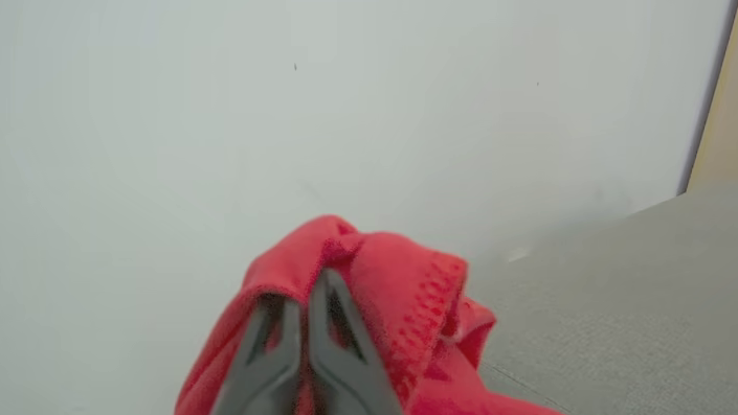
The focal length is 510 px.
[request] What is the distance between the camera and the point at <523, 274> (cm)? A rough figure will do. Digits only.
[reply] 67
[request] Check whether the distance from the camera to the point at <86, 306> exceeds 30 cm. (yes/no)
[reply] yes
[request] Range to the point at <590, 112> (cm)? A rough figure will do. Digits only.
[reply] 110
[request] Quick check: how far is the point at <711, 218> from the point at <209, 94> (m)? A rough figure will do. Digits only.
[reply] 0.76
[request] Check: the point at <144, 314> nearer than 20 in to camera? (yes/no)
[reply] no
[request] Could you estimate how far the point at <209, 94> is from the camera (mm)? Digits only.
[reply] 585
